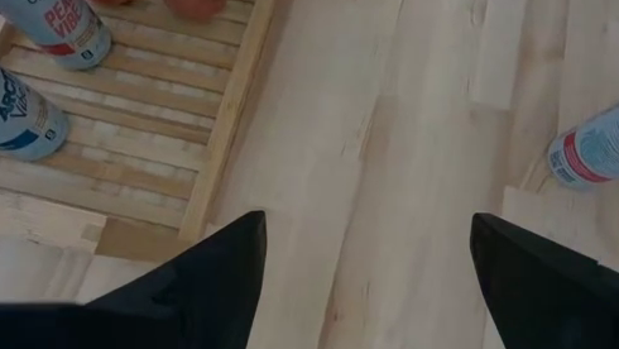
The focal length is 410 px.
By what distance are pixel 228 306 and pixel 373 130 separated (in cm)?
33.4

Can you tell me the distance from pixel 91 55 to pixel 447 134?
0.347 meters

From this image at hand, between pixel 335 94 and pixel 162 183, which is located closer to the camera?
pixel 162 183

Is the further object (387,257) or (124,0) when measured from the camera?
(124,0)

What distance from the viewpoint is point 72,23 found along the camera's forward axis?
1.164ft

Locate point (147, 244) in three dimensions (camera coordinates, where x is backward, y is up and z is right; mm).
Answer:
(-263, -43, -100)

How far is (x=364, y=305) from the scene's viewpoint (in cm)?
35.5

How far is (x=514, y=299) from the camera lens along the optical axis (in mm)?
84

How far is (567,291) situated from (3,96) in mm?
365

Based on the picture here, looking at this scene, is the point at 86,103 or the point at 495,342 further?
the point at 86,103

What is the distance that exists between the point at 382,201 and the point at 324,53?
0.163 metres

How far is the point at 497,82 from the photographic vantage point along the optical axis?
0.409 m

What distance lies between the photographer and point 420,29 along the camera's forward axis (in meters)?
0.425

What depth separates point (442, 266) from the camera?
0.363 m

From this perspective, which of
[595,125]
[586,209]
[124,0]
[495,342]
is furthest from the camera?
[124,0]

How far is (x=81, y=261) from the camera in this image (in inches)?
14.43

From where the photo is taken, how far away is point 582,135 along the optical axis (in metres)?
0.334

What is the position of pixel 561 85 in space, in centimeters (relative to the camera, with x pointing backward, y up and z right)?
(-40.9, 9.4, 26.7)

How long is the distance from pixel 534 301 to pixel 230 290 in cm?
5.9

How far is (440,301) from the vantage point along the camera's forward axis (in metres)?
0.355

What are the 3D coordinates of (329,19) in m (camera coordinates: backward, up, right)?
(-0.428, 0.164, 0.021)

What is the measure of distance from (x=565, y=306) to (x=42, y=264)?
40.6 centimetres

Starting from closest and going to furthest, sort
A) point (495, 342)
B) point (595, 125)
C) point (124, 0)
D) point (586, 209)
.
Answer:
point (595, 125), point (495, 342), point (586, 209), point (124, 0)
